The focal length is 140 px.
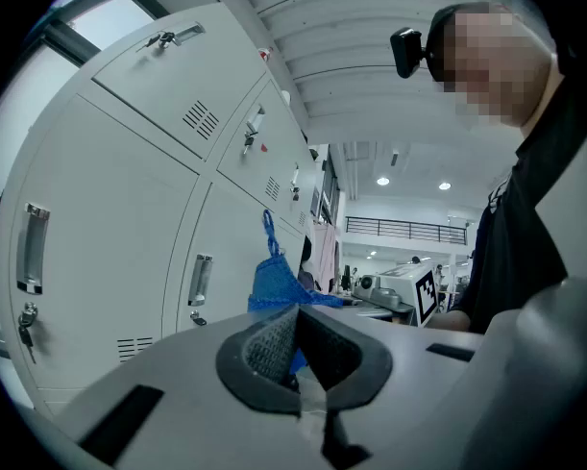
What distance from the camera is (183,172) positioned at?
211mm

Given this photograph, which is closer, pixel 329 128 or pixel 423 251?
pixel 329 128

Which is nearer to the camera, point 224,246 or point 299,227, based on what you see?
point 224,246

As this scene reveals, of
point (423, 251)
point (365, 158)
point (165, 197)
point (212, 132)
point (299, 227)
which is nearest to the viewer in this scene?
point (165, 197)

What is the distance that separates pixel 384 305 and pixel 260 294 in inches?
5.36

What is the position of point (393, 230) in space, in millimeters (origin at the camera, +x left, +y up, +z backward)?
(-3984, 195, -5097)

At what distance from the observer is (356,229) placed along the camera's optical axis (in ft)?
17.985

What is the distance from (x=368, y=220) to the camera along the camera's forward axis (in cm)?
534.8

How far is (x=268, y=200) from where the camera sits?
1.498 ft

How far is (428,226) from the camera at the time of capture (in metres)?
4.658

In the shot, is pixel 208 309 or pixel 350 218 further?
pixel 350 218

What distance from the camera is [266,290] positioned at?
118 millimetres

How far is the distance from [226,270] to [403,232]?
21.453 ft

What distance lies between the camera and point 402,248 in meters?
4.978

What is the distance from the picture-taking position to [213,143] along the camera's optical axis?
0.253 m

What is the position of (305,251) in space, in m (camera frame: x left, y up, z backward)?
(-0.103, -0.146, -1.285)

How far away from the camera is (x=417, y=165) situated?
140.39 inches

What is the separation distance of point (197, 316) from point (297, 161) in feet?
2.153

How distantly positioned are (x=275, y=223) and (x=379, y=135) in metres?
1.569

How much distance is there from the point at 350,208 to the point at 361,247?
167.5 cm

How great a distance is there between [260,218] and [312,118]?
1.716 meters

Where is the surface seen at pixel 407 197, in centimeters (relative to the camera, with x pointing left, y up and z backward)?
(-471.7, 156.3, -496.1)

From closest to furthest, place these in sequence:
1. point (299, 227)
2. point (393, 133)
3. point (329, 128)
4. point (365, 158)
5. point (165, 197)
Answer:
point (165, 197) < point (299, 227) < point (393, 133) < point (329, 128) < point (365, 158)
